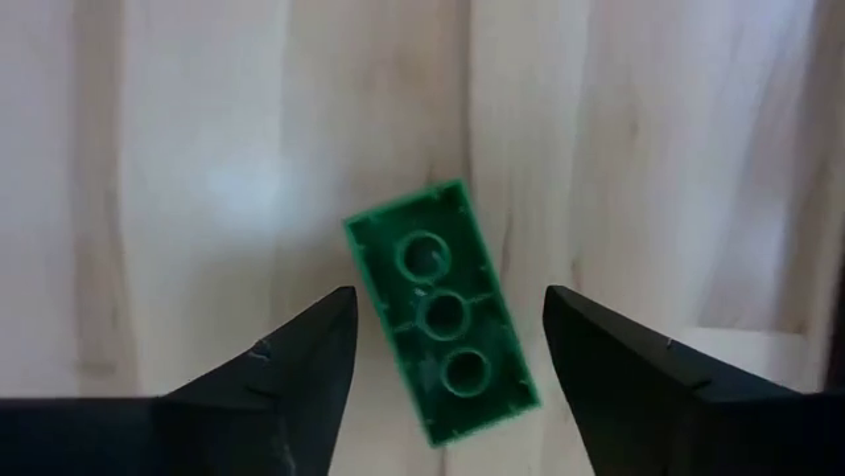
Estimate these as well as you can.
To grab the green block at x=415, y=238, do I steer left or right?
Left

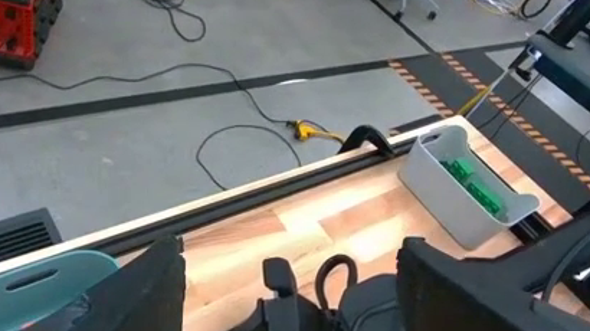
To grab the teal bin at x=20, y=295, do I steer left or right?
Left

